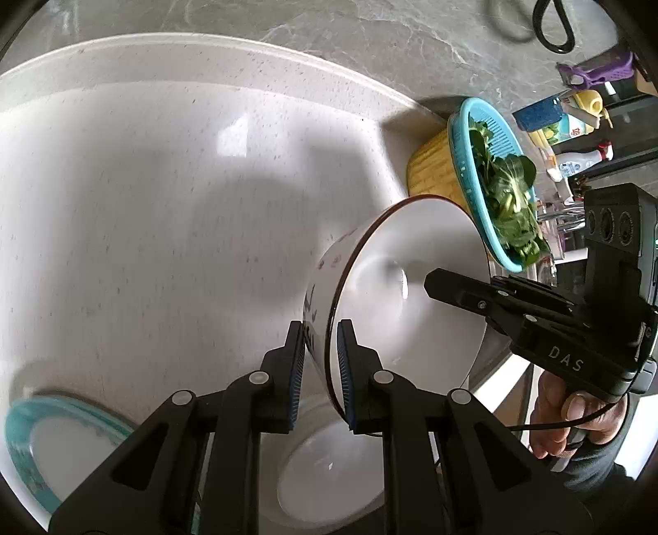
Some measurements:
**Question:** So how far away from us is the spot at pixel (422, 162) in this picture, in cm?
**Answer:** 30.5 centimetres

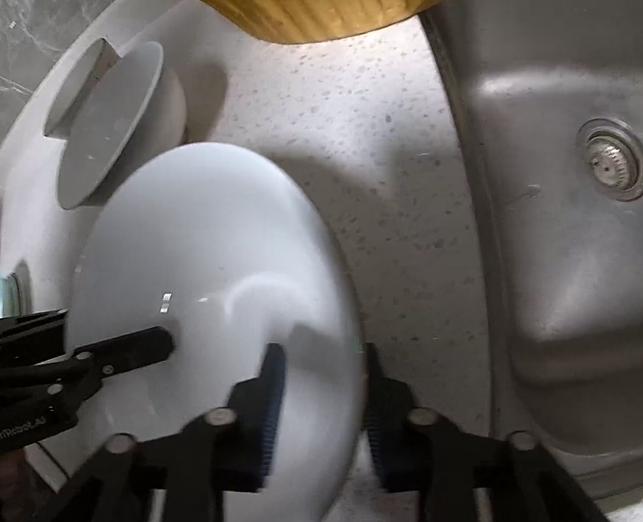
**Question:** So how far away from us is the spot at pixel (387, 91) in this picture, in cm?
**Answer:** 15.9 centimetres

